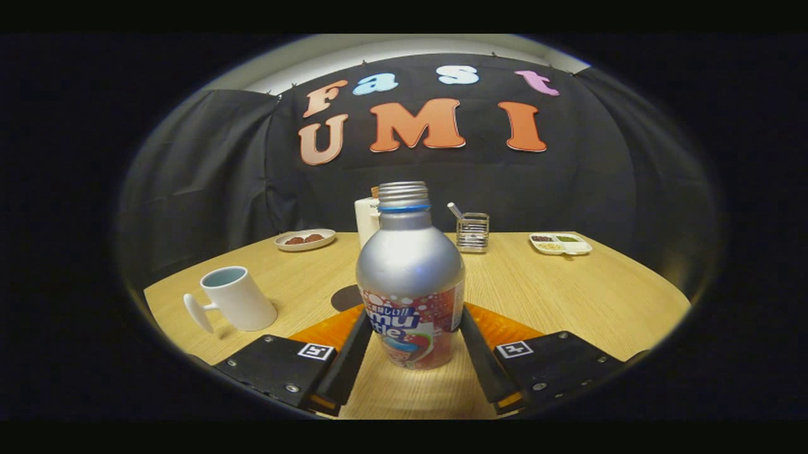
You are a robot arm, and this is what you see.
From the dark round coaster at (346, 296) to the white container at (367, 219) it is 23 cm.
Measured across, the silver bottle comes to 6 cm.
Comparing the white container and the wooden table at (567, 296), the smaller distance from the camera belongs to the wooden table.
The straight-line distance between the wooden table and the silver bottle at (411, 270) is 29 cm.
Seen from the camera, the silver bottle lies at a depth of 10 cm.
